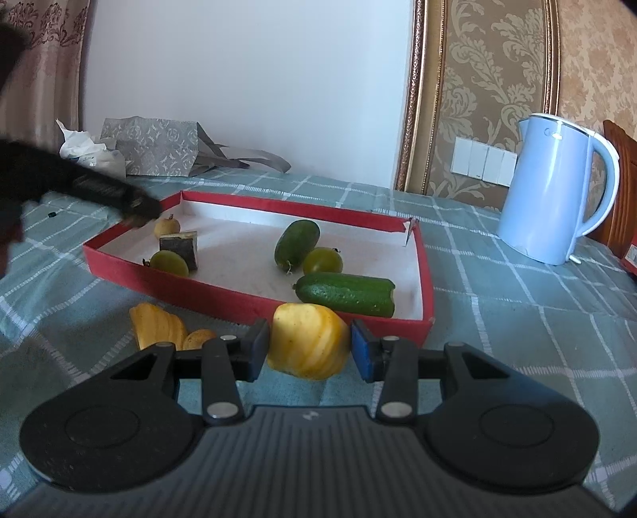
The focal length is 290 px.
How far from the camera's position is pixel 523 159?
0.380 metres

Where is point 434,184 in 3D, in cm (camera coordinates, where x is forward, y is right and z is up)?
(66.5, 30.4, 16.4)

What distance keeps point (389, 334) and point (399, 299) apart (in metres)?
0.076

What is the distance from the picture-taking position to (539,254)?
1.200 feet

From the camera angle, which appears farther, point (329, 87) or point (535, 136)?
point (329, 87)

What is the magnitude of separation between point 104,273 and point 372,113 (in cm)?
70.9

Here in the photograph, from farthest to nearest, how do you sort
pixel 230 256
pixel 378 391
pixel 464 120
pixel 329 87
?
pixel 329 87 → pixel 464 120 → pixel 230 256 → pixel 378 391

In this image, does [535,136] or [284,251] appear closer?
[284,251]

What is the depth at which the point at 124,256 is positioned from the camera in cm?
27.9

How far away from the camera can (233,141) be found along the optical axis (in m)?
0.822

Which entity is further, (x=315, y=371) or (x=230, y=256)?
(x=230, y=256)

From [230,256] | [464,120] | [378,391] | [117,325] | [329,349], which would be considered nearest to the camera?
[329,349]

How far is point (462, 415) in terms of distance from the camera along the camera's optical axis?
50 millimetres

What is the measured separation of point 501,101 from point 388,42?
325 mm

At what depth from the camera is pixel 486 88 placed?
534mm

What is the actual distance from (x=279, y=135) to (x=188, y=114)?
317mm

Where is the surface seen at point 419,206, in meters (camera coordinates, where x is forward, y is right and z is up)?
(0.536, 0.211, 0.088)

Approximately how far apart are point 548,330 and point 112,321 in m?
0.400

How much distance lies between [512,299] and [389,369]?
28.1cm

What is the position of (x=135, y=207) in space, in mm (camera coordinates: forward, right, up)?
(153, -102, 26)

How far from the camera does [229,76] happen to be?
74.1 cm

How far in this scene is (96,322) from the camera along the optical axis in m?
0.191

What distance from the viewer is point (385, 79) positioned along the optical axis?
661 mm
